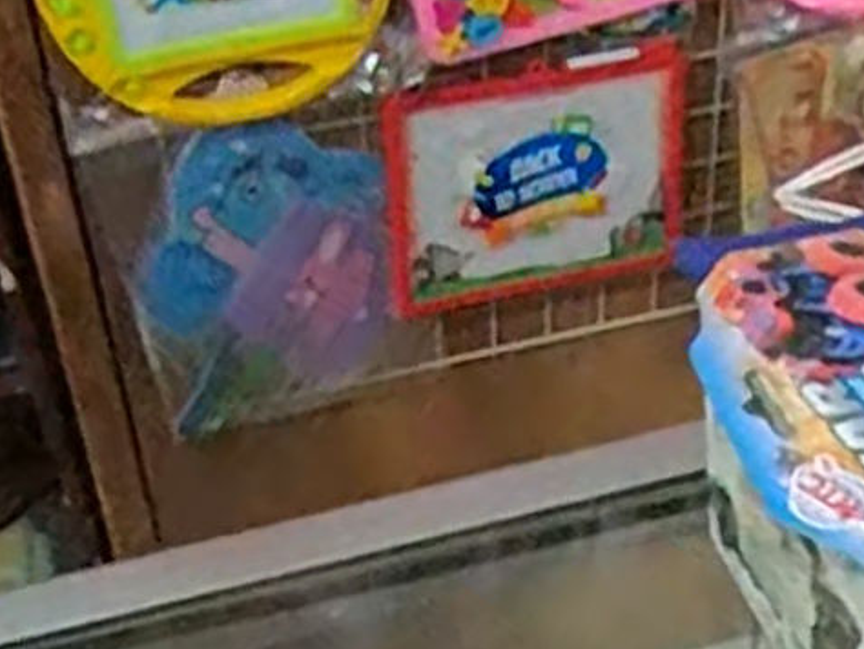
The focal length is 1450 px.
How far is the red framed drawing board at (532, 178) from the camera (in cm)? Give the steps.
Endpoints: (385, 209), (683, 148)
Actual size ≈ 28.2 cm
Size in pixels = sqrt((683 - 385)^2 + (209 - 148)^2) = 304 px
Depth = focal length * actual size / size in pixels = 1450 * 28.2 / 304 = 134.5 cm
